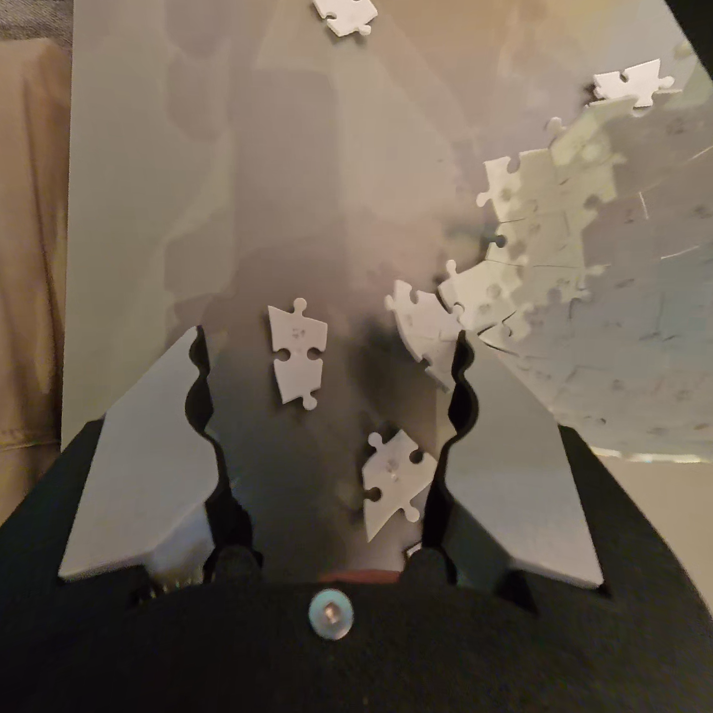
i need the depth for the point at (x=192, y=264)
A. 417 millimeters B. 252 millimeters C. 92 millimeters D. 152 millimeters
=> D
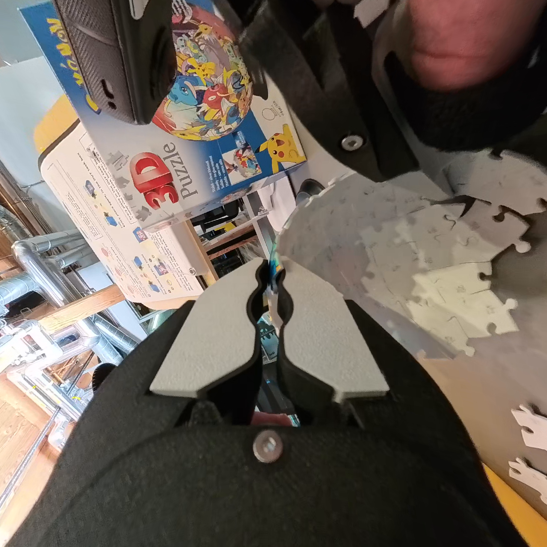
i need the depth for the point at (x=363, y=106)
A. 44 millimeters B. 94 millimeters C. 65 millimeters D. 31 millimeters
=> C
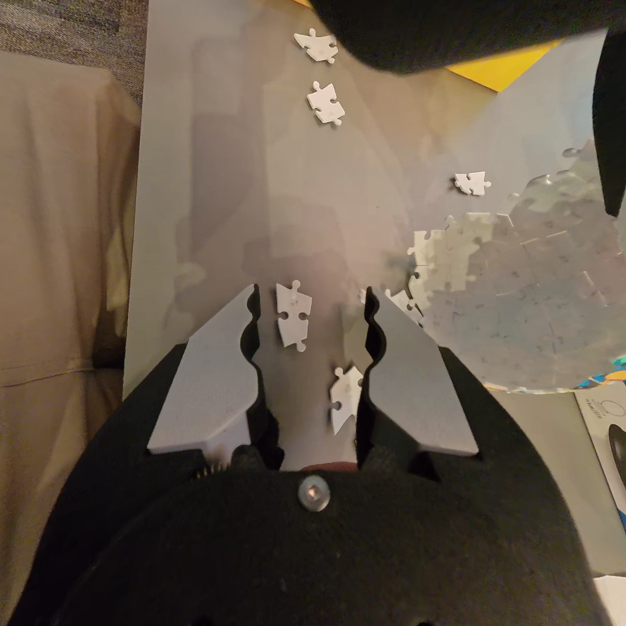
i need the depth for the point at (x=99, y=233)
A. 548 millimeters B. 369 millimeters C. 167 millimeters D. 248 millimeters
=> C
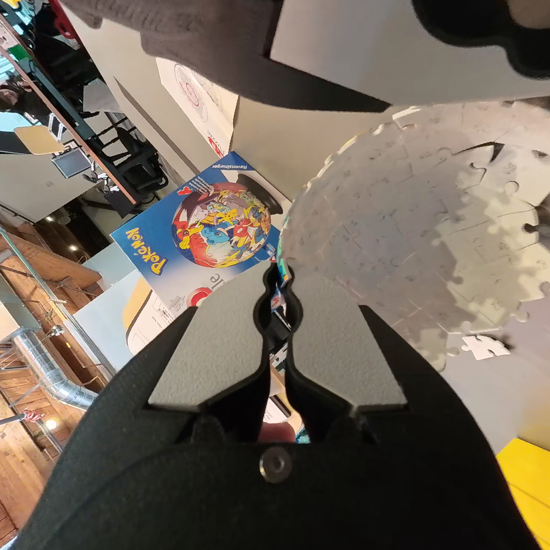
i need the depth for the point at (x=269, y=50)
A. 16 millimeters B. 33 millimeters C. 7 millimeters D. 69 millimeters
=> D
